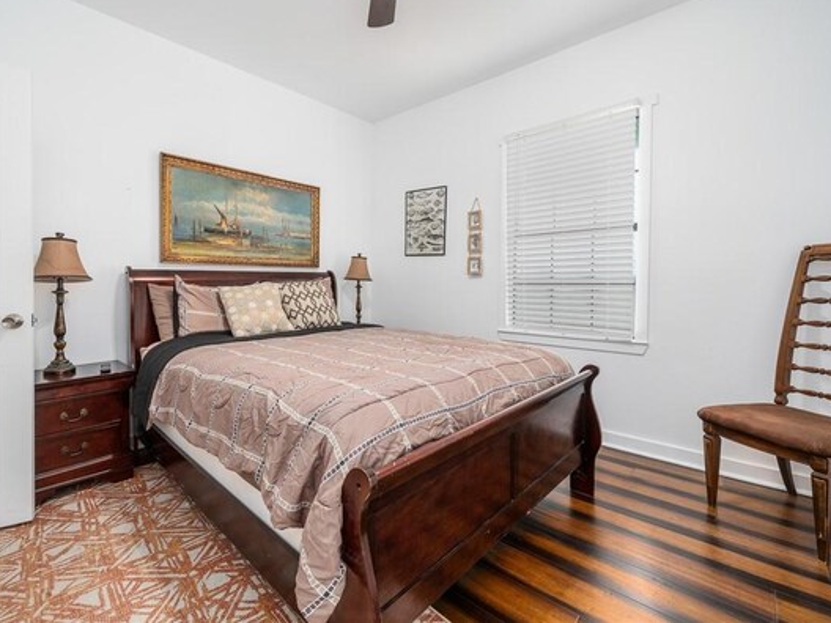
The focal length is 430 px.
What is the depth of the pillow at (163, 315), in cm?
290.2
